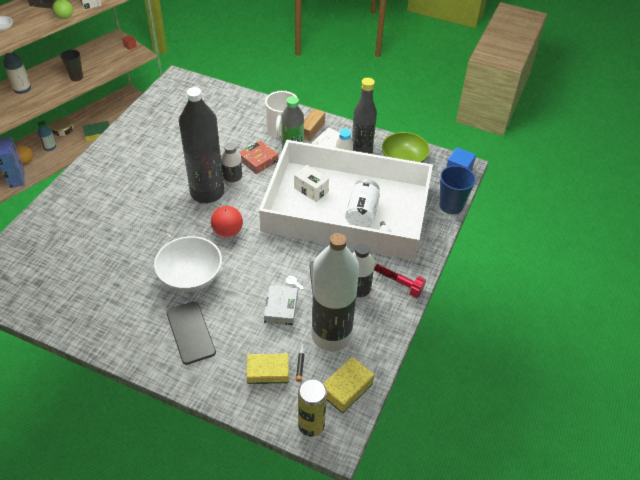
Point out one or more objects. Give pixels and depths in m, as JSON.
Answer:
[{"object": "bolt", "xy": [403, 280], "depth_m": 1.594}, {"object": "box", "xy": [311, 183], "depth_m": 1.763}]

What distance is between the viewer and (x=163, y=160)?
1883 mm

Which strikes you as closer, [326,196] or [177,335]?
[177,335]

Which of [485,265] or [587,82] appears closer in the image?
[485,265]

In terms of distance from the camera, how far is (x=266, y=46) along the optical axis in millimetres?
3403

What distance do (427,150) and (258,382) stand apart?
2.650 feet

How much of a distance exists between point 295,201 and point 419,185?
328mm

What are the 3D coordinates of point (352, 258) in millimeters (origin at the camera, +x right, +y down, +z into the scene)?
(61, 35, 1335)

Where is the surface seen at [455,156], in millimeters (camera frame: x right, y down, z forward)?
(352, -217, 1838)

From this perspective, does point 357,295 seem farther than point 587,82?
No

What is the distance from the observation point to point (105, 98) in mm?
3097

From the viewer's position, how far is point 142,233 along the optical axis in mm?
1710

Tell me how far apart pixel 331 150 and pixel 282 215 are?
26.1 cm

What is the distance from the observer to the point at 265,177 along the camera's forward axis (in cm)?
184.9

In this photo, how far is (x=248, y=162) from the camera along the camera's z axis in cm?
185.3

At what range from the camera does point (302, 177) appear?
1776mm

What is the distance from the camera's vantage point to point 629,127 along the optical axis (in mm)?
3065

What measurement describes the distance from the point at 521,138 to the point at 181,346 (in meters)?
2.003
